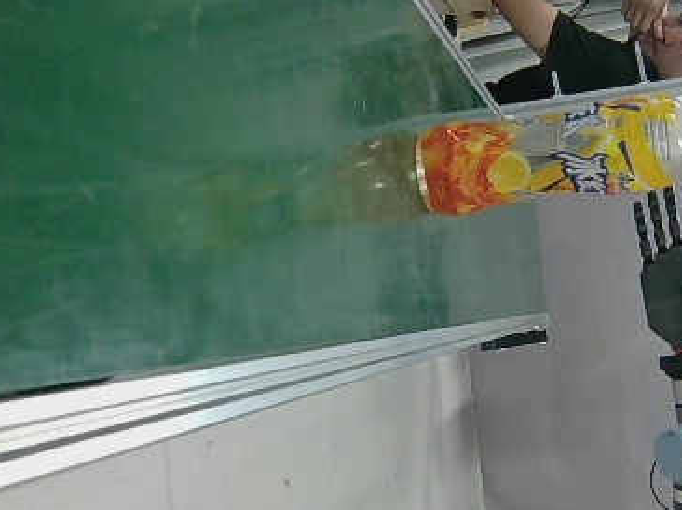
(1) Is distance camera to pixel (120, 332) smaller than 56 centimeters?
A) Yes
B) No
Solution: A) Yes
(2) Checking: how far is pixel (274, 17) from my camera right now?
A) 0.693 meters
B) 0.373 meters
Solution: B) 0.373 meters
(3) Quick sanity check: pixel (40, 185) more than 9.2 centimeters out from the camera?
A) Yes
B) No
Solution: A) Yes
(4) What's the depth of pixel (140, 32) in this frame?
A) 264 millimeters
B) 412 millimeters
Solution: A) 264 millimeters
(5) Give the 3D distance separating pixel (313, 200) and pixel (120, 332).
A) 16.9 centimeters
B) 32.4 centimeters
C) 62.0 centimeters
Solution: A) 16.9 centimeters
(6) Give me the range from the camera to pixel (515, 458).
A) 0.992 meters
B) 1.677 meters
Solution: B) 1.677 meters
